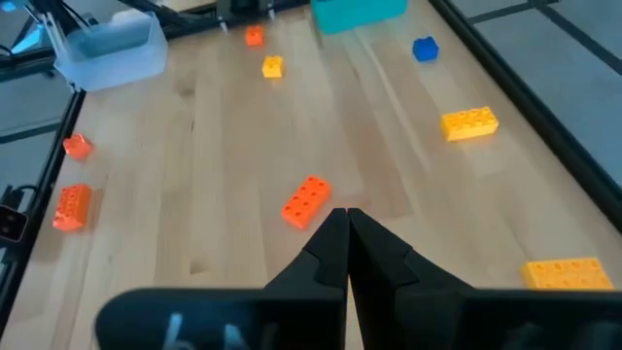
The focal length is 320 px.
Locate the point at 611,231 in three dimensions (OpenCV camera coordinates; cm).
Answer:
(33.0, 6.3, 33.8)

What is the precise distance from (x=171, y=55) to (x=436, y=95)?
0.53 m

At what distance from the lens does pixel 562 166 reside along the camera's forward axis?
38.9 cm

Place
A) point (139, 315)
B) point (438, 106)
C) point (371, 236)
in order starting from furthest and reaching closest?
point (438, 106) > point (371, 236) > point (139, 315)

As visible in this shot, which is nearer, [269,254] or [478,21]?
[269,254]

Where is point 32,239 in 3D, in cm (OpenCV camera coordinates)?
(-40.0, 9.6, 44.9)

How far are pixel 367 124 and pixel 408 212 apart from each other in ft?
0.50

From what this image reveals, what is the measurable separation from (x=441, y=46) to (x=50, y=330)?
704 mm

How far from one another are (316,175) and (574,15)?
7.331 feet

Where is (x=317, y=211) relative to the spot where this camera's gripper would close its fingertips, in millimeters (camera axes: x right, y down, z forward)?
(0, 29, 292)

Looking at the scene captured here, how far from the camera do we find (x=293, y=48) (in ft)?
1.99

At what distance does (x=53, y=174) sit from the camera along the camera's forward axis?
1.695ft

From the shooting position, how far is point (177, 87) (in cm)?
59.3

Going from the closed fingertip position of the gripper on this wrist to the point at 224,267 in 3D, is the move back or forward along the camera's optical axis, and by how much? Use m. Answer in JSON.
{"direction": "forward", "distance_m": 0.273}

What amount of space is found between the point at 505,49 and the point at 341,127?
1.72 meters

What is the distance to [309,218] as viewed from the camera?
390 mm

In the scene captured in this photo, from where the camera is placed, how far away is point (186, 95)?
0.58 m

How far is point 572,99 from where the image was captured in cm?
145.4

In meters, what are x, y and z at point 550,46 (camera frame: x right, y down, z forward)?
(1.306, -0.688, 1.674)

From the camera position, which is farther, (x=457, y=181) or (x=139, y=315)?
(x=457, y=181)

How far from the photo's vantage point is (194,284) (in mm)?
376

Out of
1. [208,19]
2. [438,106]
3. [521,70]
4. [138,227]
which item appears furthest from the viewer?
[521,70]

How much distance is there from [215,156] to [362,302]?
0.44 meters

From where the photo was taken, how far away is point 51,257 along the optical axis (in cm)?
42.8

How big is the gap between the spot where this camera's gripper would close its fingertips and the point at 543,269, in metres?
0.31

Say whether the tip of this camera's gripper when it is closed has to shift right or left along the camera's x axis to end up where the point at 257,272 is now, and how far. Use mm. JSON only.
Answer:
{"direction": "left", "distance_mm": 72}

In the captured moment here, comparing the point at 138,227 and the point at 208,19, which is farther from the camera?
the point at 208,19
